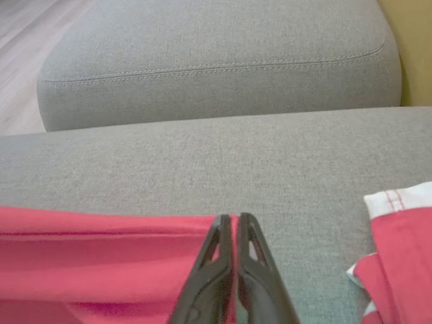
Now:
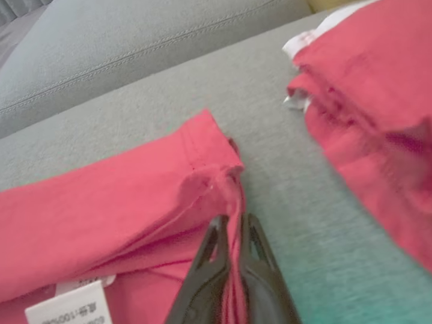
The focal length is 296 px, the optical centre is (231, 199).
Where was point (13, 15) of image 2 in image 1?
out of view
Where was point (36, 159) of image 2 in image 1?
[75, 208]
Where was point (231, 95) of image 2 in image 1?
[291, 222]
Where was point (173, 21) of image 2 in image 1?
[254, 47]
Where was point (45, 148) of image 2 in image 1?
[86, 195]
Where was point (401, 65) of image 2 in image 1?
out of view
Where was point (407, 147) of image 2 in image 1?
out of view
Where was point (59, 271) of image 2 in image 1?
out of view
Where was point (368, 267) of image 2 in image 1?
out of view
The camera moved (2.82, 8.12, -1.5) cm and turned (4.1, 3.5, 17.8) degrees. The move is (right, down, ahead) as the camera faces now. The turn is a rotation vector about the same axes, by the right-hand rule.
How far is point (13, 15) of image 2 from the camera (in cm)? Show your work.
Same point in image 1: out of view, so can't triangulate
Depth by eye: about 281.2 cm
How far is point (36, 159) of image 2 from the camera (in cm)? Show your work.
Same point in image 1: (75, 208)
Lens distortion: small
Without the rotation = (75, 208) rotated by (-4.1, -3.5, -17.8) degrees = (64, 282)
Parallax in y = 282 - 159 = 123 px
Pixels from centre = 282 - 199 = 83 px
Depth = (focal length * move down - pixels from centre * move ahead) / parallax = (296 * 8.12 - 83 * (-1.5)) / 123 = (2403.52 - (-124.5)) / 123 = 2528.02 / 123 = 20.6 cm
